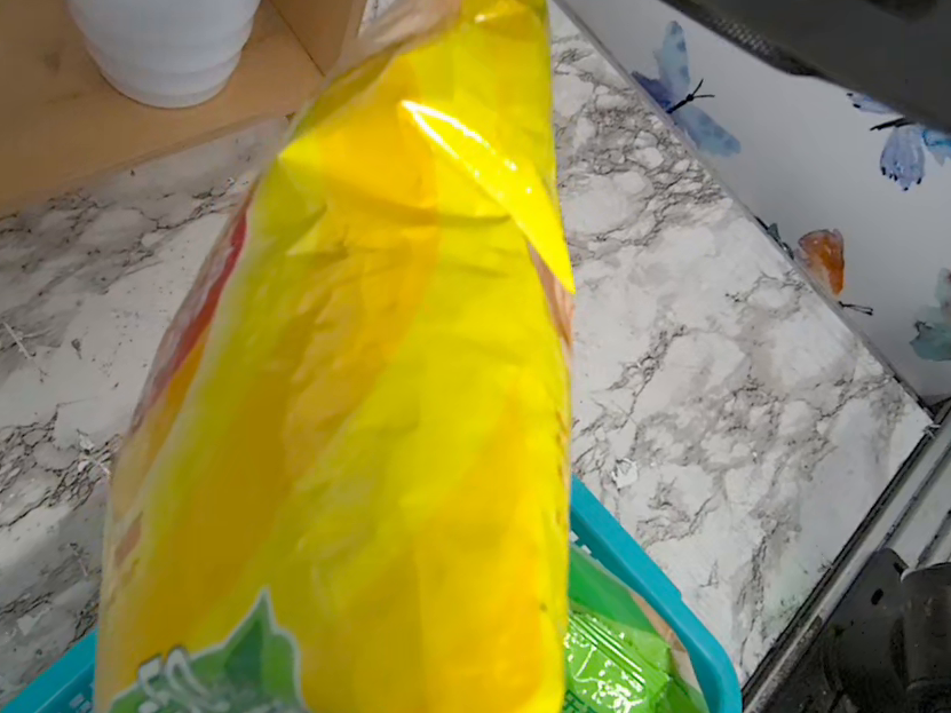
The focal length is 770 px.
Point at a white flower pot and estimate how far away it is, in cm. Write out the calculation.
Pixel: (168, 28)
Endpoints: (72, 16), (253, 23)
Apparent size = √((253 − 72)² + (23 − 16)²) = 181 px
Actual size ≈ 10.1 cm
Depth = focal length × actual size / apparent size = 770 × 10.1 / 181 = 43.0 cm
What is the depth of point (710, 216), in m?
0.74
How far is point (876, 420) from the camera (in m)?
0.70
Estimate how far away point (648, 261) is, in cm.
69.1
